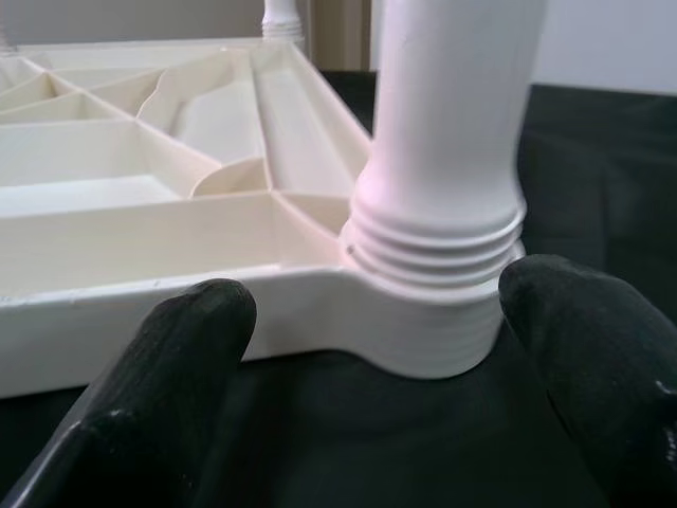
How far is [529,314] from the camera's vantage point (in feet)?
0.288

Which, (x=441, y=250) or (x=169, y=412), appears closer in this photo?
(x=169, y=412)

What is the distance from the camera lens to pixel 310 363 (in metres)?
0.144

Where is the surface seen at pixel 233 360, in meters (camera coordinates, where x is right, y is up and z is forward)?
(-0.021, -0.023, 0.086)

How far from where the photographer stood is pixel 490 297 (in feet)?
0.391

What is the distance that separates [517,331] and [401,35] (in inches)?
2.83

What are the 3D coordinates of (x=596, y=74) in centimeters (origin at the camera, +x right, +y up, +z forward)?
(25.8, 17.3, 42.4)

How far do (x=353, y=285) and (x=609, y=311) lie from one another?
67mm

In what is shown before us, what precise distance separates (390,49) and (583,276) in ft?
0.215

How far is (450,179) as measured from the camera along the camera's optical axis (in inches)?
4.29

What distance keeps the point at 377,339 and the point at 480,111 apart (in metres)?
0.070

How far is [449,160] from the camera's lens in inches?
4.22

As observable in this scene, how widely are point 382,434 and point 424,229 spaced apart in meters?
0.060

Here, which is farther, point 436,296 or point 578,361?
point 436,296

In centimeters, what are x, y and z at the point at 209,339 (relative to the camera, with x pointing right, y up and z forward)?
(-2.3, -1.6, 7.5)

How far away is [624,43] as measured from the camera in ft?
1.340

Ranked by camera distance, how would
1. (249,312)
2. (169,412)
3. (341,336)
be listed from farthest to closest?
1. (341,336)
2. (249,312)
3. (169,412)

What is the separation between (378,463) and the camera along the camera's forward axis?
0.114 m

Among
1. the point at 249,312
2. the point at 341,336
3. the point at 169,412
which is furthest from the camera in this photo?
the point at 341,336

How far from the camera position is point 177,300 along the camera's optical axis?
0.259 ft

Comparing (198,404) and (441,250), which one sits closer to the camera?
(198,404)

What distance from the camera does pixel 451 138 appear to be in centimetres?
10.5
